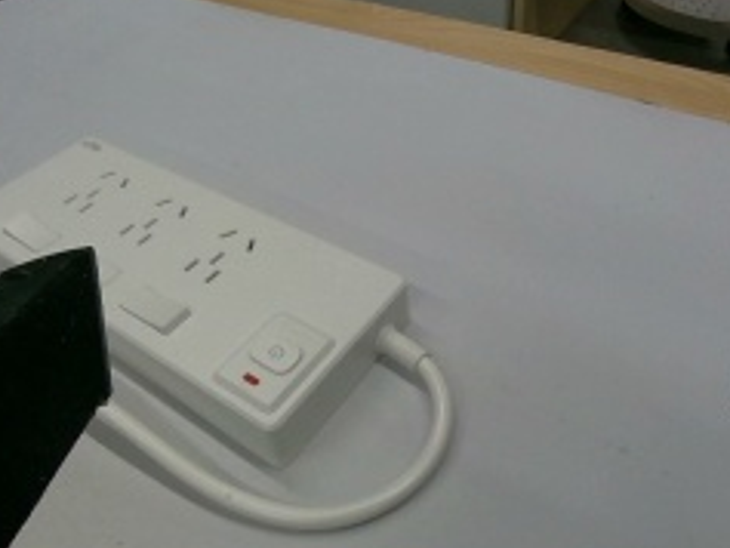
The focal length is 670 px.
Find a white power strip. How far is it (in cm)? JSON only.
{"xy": [254, 318], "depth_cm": 26.1}
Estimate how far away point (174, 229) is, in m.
0.31
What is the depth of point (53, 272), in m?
0.08
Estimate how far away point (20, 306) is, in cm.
7.5
